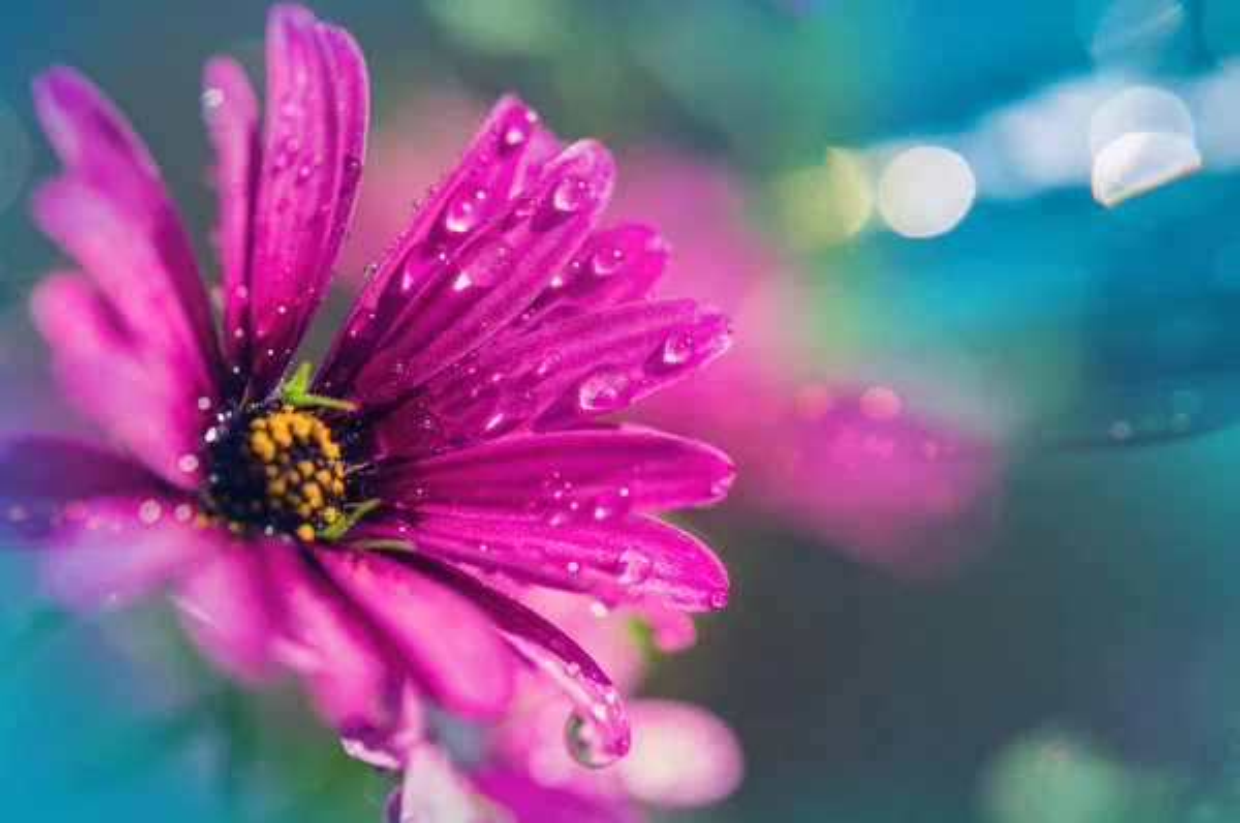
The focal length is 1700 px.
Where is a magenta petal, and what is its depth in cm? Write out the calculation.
Location: (563, 476)
Edges: (373, 484), (728, 468)
Size in pixels = sqrt((728 - 373)**2 + (484 - 468)**2) = 355 px
True size ~ 2.4 cm
Depth = focal length * true size / size in pixels = 1700 * 2.4 / 355 = 11.5 cm
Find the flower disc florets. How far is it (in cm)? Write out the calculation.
Location: (275, 470)
Edges: (207, 437), (344, 503)
Size in pixels = sqrt((344 - 207)**2 + (503 - 437)**2) = 152 px
True size ~ 1.0 cm
Depth = focal length * true size / size in pixels = 1700 * 1.0 / 152 = 11.2 cm
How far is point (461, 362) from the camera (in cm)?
11.7
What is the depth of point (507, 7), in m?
0.131
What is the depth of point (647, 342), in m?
0.117
